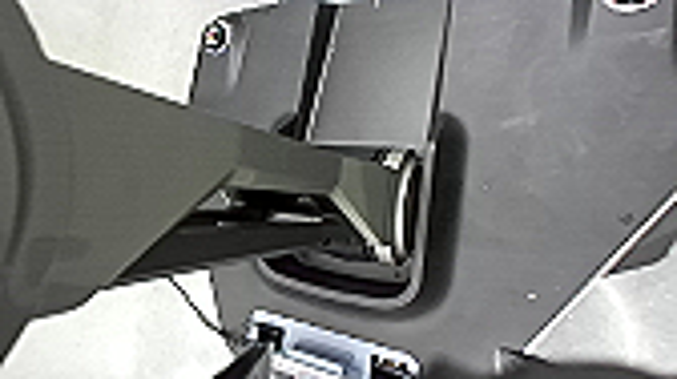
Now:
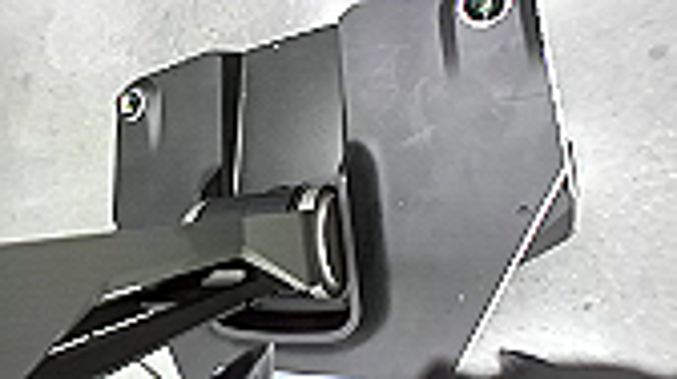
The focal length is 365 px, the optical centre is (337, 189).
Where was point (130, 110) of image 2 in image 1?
[215, 42]
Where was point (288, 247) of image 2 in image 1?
[373, 199]
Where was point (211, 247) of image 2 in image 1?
[314, 175]
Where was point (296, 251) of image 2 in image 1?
[378, 205]
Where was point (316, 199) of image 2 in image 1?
[401, 161]
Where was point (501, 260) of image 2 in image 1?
[588, 265]
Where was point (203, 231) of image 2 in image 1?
[308, 157]
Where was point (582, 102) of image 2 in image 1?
out of view
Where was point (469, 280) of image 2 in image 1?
[545, 278]
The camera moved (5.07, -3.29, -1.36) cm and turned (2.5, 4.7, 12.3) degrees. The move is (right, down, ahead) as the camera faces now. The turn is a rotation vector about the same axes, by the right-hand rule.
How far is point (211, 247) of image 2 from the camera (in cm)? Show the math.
Match in image 1: (314, 175)
Lens distortion: small
Corrected for the turn = (314, 175) rotated by (-2.5, -4.7, -12.3) degrees = (283, 199)
Parallax in x = 283 - 211 = 72 px
Pixels from centre = 283 - 337 = -54 px
Depth = (focal length * move right - pixels from centre * move ahead) / parallax = (365 * 5.07 - (-54) * (-1.36)) / 72 = (1850.55 - 73.44) / 72 = 1777.11 / 72 = 24.7 cm
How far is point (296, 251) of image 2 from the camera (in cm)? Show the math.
Match in image 1: (378, 205)
Lens distortion: small
Corrected for the turn = (378, 205) rotated by (-2.5, -4.7, -12.3) degrees = (352, 215)
Parallax in x = 352 - 296 = 56 px
Pixels from centre = 352 - 337 = 15 px
Depth = (focal length * move right - pixels from centre * move ahead) / parallax = (365 * 5.07 - 15 * (-1.36)) / 56 = (1850.55 - (-20.4)) / 56 = 1870.95 / 56 = 33.4 cm
